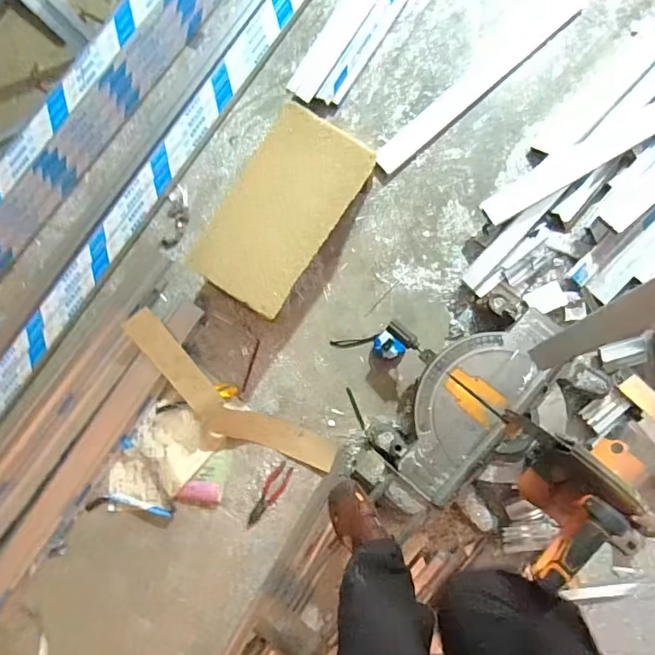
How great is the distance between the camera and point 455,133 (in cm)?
129.8

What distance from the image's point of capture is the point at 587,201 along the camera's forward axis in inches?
47.90

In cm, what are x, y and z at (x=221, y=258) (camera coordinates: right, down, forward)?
(-23.9, -15.6, 110.9)

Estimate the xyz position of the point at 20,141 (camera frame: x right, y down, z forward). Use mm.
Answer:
(-741, -449, 1183)

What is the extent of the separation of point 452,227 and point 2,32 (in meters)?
1.38

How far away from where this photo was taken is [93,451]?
1.24m

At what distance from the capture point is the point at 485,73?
1307mm

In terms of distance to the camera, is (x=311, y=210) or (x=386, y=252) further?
(x=386, y=252)

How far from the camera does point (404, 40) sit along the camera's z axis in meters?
1.32

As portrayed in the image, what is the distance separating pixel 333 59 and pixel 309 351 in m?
0.77

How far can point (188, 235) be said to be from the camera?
1.32 m

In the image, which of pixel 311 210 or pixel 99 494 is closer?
pixel 311 210

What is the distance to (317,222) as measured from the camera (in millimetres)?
1117

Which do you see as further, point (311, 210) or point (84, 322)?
point (84, 322)

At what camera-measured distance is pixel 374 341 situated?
4.076ft

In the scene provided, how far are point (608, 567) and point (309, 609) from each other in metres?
0.73

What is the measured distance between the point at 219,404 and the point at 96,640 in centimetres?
66.5

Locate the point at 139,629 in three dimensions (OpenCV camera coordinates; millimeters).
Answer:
(-469, 755, 1223)

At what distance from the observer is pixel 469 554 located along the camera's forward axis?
1191 mm

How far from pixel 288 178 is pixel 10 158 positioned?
66.9 centimetres

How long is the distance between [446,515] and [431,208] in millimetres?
780
